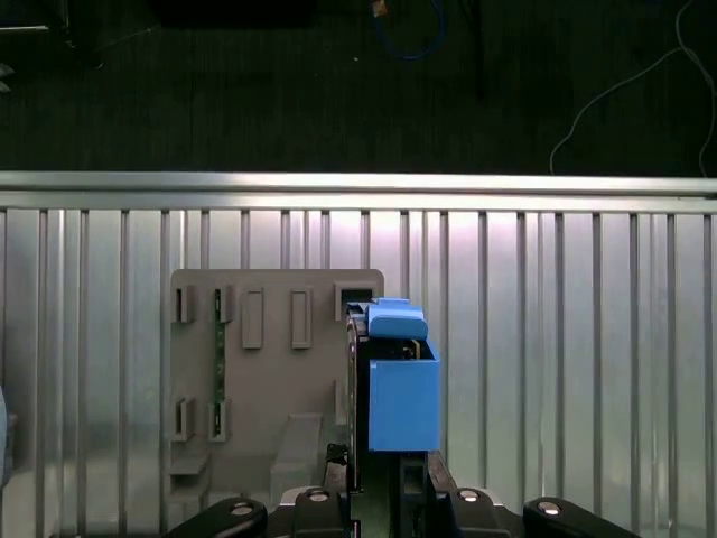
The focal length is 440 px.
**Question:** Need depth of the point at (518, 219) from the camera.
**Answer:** Around 45.4 centimetres

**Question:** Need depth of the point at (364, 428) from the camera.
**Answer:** Around 12.1 centimetres

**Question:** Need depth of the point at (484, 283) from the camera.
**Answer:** Around 45.0 centimetres

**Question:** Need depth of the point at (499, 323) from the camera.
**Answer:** Around 44.9 centimetres

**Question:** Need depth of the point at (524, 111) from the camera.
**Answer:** Around 127.4 centimetres

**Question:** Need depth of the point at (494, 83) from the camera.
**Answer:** Around 127.4 centimetres

